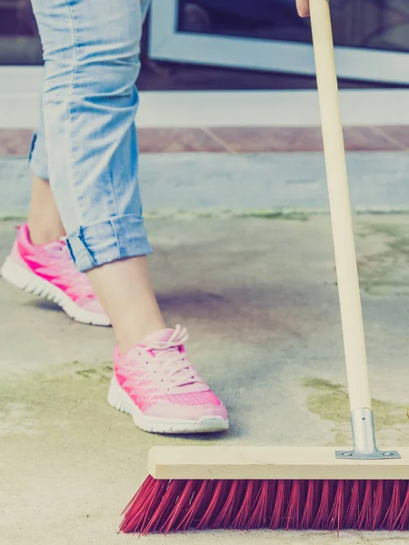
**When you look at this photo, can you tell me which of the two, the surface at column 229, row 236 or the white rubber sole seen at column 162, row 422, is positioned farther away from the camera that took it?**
the surface at column 229, row 236

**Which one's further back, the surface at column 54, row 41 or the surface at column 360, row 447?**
the surface at column 54, row 41

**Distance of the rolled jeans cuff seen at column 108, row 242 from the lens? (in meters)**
about 3.21 m

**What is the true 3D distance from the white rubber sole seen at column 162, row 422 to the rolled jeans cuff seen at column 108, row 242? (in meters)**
about 0.39 m

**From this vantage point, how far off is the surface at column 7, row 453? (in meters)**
about 2.97 m

